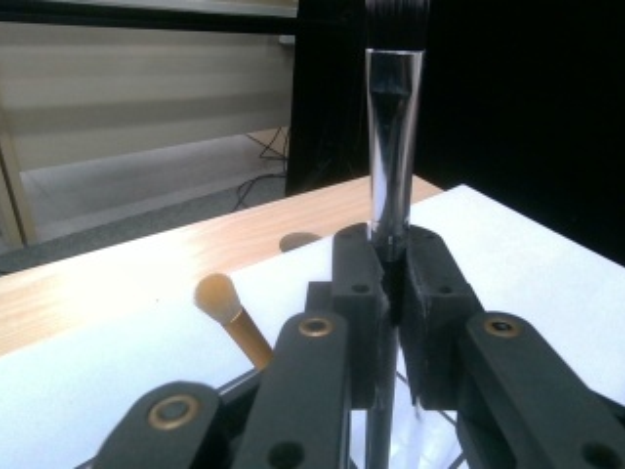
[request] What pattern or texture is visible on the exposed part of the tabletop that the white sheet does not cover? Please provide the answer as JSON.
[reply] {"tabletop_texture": "light wood grain"}
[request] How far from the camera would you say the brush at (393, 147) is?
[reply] approx. 0.080 m
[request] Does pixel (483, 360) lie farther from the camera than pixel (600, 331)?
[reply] no
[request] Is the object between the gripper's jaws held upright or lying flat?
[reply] It is held upright.
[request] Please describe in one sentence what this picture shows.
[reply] A dark gripper holds a brush with a shiny metal ferrule above a table partly covered by a white sheet, on which a second, yellowish-brown brush is also visible.
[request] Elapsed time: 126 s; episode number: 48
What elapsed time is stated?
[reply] 126 s
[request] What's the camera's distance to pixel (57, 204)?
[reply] approx. 1.563 m
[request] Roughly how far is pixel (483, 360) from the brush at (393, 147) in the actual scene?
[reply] approx. 0.041 m
